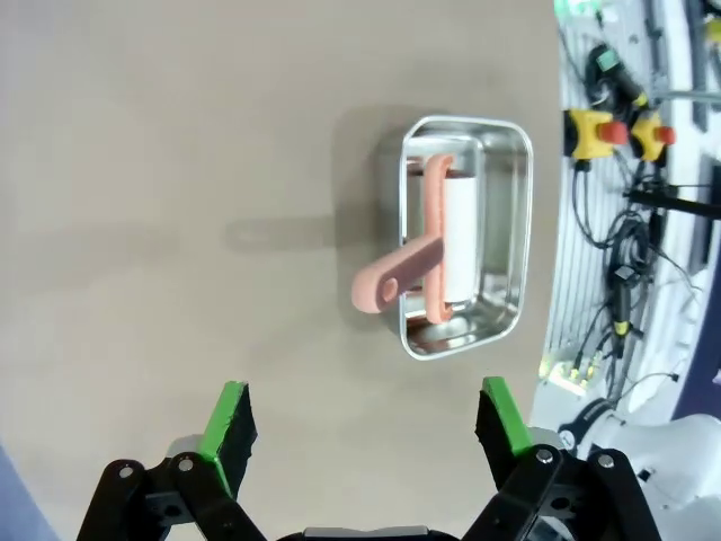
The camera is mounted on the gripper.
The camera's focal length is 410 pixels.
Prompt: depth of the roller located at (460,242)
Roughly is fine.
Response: 31 centimetres

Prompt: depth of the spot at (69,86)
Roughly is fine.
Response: 20 centimetres

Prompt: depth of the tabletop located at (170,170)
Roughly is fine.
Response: 25 centimetres

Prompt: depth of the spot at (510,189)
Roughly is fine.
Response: 33 centimetres

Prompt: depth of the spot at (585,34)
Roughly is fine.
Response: 56 centimetres

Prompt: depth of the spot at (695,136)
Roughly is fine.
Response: 75 centimetres

